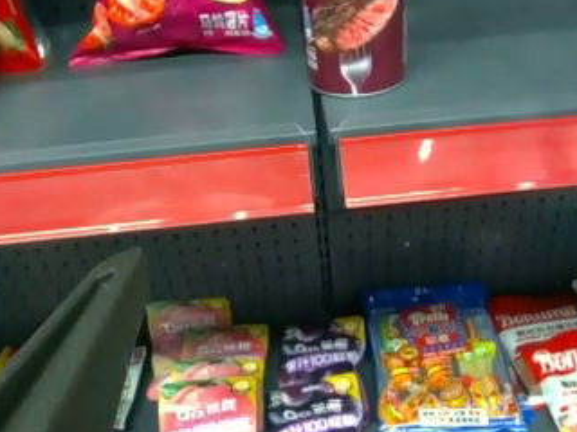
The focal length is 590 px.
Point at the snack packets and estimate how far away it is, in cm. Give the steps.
Location: (437, 369)
Edges: (377, 372), (501, 359)
Apparent size = √((501 − 377)² + (372 − 359)²) = 125 px
Physical size ≈ 15.0 cm
Distance = focal length × physical size ÷ apparent size = 590 × 15.0 ÷ 125 = 70.8 cm
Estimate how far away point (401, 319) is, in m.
0.75
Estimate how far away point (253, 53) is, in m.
0.46
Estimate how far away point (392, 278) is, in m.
0.79
